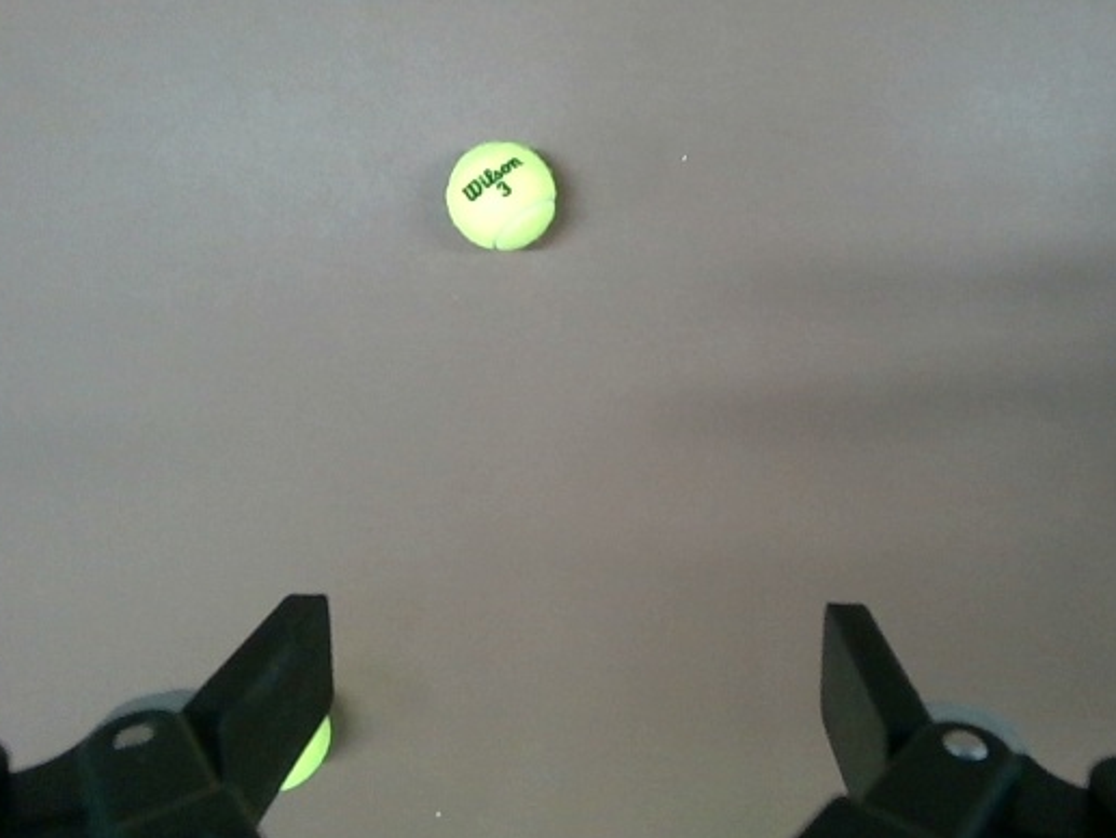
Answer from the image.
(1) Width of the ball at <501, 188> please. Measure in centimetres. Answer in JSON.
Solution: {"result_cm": 6.7}
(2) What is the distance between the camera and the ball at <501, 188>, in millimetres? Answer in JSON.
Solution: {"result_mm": 510}
